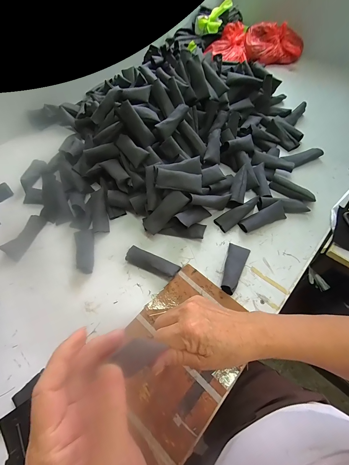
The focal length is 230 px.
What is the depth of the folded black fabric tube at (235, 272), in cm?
43.7
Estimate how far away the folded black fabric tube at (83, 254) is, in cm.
47.5
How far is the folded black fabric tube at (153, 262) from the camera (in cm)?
44.9
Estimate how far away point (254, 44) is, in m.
0.840
